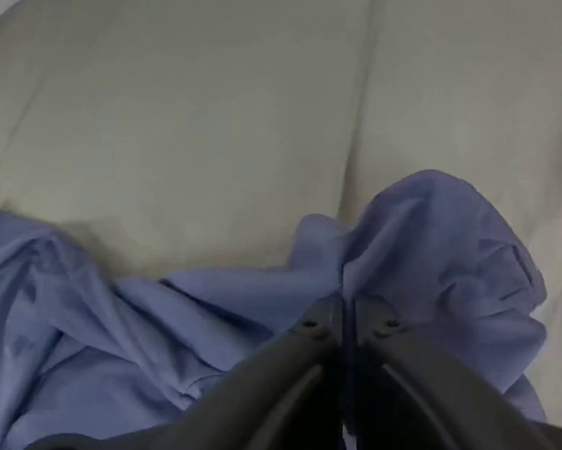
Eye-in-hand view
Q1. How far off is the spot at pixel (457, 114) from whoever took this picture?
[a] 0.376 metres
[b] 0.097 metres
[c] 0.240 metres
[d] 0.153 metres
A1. [c] 0.240 metres

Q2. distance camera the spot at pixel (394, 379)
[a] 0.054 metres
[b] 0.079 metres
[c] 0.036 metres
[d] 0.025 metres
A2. [b] 0.079 metres

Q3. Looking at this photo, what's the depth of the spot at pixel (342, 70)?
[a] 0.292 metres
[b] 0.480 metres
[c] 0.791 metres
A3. [a] 0.292 metres

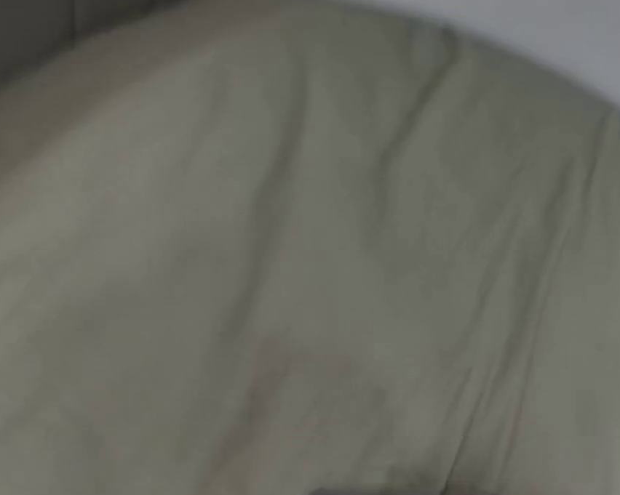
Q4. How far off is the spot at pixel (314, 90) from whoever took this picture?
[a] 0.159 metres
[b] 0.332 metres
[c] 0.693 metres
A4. [b] 0.332 metres

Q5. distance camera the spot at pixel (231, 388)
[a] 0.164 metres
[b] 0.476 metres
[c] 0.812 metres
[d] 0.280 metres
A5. [a] 0.164 metres

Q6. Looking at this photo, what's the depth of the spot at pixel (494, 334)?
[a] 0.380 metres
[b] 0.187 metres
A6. [b] 0.187 metres

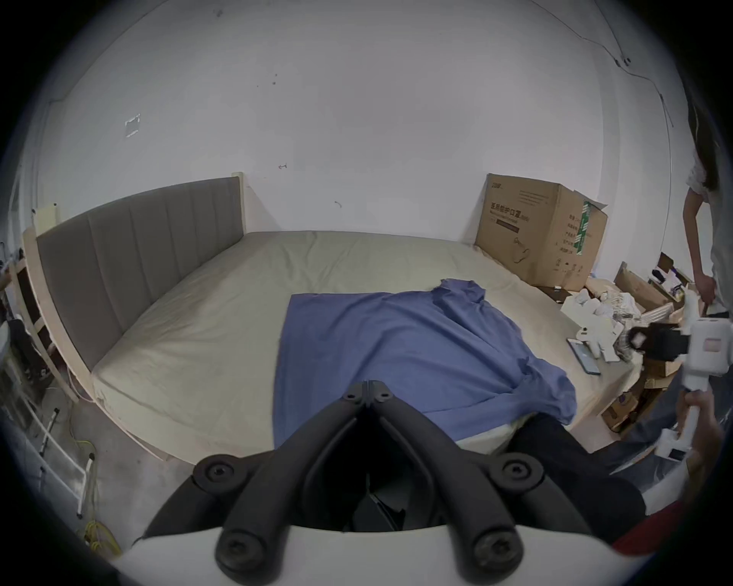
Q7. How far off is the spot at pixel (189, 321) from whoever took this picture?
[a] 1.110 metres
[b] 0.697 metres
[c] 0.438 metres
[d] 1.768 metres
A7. [c] 0.438 metres

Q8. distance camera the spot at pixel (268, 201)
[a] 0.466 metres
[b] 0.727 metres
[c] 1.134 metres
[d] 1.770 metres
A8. [c] 1.134 metres

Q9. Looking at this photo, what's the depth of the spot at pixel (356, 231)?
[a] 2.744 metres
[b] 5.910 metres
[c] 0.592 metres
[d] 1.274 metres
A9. [d] 1.274 metres

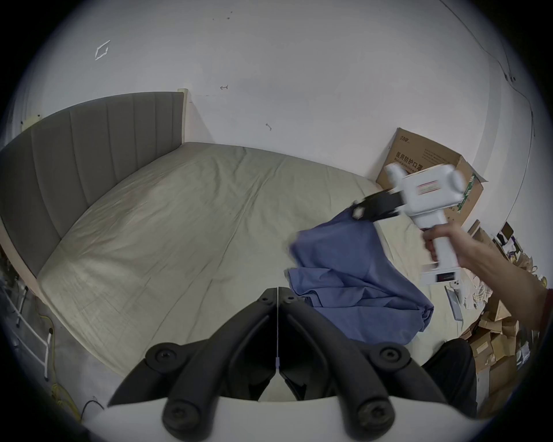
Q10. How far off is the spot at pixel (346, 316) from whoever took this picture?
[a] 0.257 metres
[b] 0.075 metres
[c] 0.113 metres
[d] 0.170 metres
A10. [a] 0.257 metres

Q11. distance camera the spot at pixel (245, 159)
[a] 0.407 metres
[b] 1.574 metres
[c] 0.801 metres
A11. [c] 0.801 metres

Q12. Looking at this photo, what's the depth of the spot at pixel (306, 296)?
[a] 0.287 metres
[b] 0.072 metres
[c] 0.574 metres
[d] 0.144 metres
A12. [a] 0.287 metres

